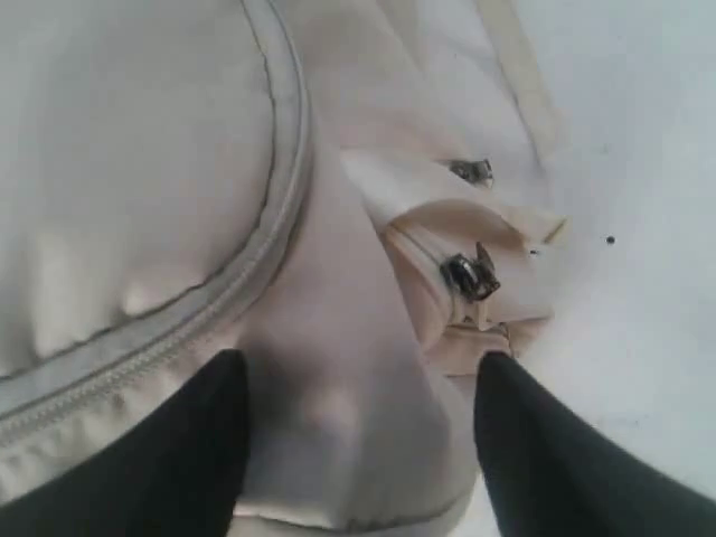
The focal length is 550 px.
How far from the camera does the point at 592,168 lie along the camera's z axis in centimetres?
30.2

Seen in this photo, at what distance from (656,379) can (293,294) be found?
24.5 centimetres

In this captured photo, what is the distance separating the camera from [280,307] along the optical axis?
11.3cm

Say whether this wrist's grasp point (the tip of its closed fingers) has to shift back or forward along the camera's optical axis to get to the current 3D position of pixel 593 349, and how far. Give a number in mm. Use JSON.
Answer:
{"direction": "forward", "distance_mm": 168}

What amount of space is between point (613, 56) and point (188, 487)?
1.043ft

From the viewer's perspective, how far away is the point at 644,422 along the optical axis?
0.280m

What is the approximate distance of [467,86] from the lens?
0.311 metres

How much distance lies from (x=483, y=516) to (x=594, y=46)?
0.849ft

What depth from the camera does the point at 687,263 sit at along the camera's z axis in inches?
11.51

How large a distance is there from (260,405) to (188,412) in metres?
0.024

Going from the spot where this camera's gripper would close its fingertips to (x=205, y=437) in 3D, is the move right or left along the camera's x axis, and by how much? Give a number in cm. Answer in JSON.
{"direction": "left", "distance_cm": 2.6}

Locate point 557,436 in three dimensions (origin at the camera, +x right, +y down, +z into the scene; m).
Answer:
(0.030, 0.029, 0.083)

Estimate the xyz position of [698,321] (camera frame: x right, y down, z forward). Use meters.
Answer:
(0.177, 0.040, 0.287)

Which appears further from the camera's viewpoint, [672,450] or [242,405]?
[672,450]

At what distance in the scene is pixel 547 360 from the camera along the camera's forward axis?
0.287 meters

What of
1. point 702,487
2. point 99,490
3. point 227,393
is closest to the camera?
point 99,490

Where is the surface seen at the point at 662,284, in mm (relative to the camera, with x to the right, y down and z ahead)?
(161, 21, 291)

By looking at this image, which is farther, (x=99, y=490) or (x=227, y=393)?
(x=227, y=393)

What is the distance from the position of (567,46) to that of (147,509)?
12.59 inches

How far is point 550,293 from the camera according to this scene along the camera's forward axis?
29.2 centimetres

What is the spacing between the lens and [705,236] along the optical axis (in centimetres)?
29.4

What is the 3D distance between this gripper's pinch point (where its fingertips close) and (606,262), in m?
0.220

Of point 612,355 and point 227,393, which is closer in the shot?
point 227,393

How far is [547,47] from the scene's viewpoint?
313mm

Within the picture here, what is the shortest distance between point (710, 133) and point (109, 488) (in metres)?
0.336

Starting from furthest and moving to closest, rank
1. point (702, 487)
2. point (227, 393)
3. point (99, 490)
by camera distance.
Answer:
point (702, 487) → point (227, 393) → point (99, 490)

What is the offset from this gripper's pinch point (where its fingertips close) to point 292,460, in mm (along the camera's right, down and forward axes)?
(-14, 10, -14)
